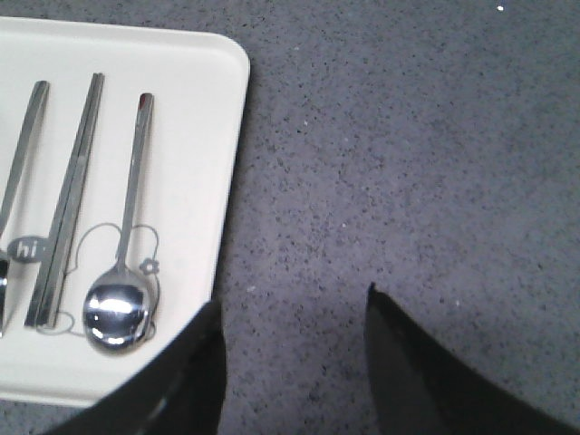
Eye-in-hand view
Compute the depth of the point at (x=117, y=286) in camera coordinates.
It's roughly 25.0 cm from the lens.

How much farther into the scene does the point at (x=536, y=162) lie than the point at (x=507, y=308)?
Something like 4.7 cm.

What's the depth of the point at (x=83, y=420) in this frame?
It's 6.6 cm away.

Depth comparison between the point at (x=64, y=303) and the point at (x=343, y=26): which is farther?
The point at (x=343, y=26).

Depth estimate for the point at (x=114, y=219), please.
Around 28.3 cm.

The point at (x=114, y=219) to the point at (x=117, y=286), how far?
5.1 cm or so.

